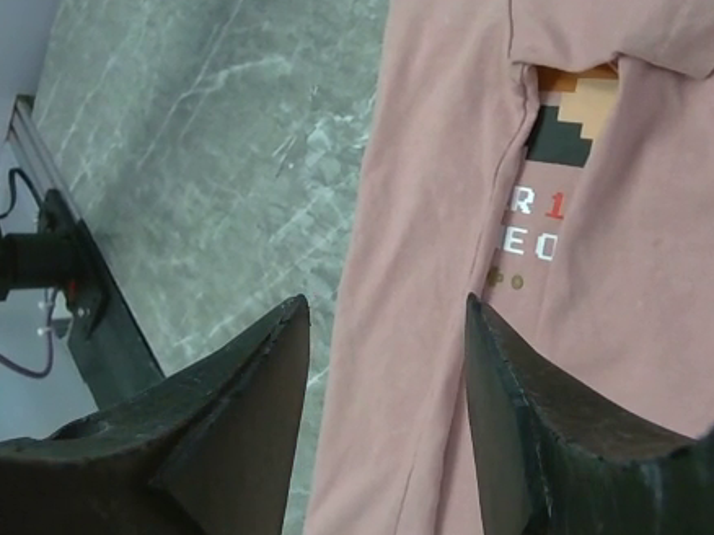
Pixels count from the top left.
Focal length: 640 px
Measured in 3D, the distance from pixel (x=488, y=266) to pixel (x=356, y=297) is 0.105 metres.
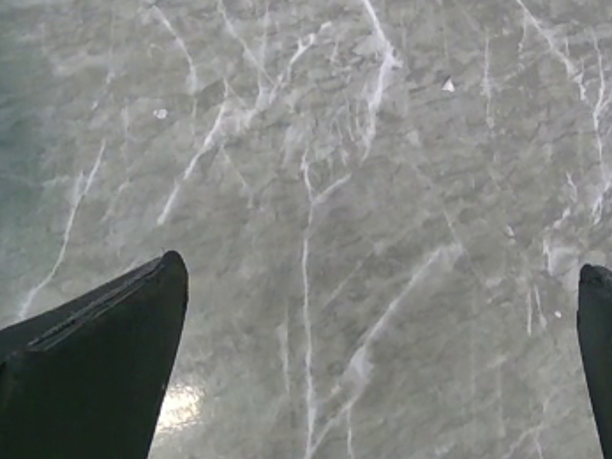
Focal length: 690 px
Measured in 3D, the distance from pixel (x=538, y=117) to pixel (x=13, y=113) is 0.312 metres.
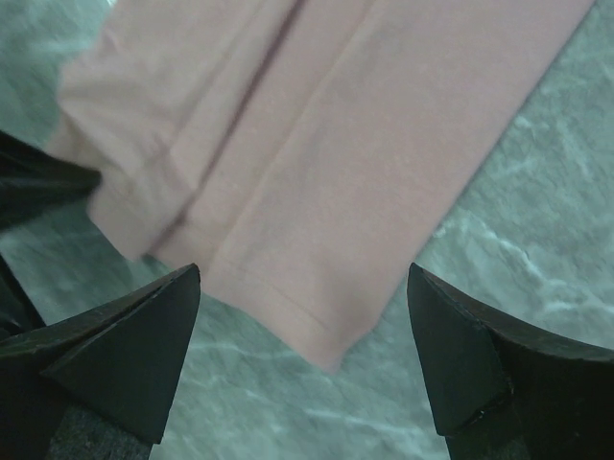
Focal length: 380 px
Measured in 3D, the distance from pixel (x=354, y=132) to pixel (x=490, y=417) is 0.191 metres.
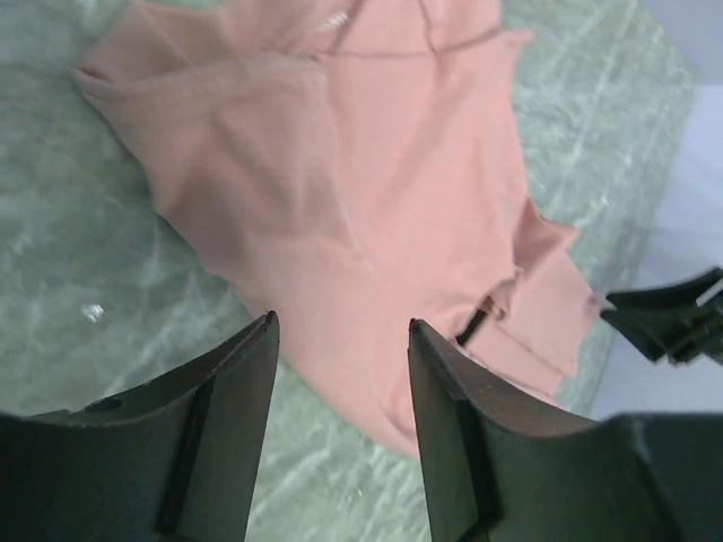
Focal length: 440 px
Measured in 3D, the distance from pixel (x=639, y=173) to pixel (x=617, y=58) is 0.202 metres.
